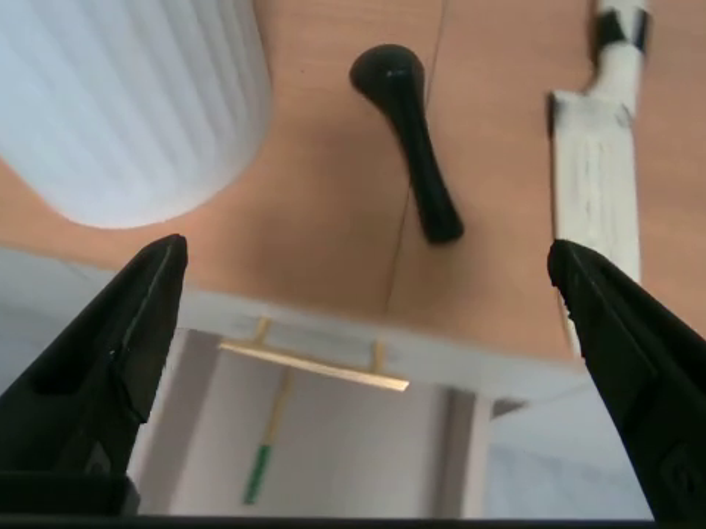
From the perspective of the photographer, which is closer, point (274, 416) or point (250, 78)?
point (250, 78)

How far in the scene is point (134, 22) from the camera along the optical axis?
18.2 cm

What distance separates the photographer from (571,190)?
287 millimetres

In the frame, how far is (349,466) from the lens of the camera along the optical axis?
61.1 cm

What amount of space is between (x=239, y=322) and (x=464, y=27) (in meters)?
0.298

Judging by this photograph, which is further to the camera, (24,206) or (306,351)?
(306,351)

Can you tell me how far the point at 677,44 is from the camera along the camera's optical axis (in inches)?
14.28

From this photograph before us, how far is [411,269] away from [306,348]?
0.155 metres

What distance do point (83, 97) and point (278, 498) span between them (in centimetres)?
54.6

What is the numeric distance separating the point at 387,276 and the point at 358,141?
0.097 meters

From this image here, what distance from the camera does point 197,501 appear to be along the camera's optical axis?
1.937ft

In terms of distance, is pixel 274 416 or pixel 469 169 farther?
pixel 274 416

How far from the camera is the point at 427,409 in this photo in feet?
2.083

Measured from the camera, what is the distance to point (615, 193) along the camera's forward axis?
11.12 inches

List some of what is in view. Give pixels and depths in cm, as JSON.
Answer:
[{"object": "black-banded handle", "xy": [621, 62], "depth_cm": 30.4}, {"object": "green-tipped chopstick", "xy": [261, 463], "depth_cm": 61.3}, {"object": "tall white ribbed holder", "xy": [88, 102], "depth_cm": 19.0}, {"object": "black spoon", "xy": [412, 147], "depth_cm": 28.6}]

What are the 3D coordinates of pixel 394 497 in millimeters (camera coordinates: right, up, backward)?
(51, -288, -595)

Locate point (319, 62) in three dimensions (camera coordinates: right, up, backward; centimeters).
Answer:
(-2.3, 14.2, -33.5)

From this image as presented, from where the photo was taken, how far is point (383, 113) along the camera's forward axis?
0.327 metres
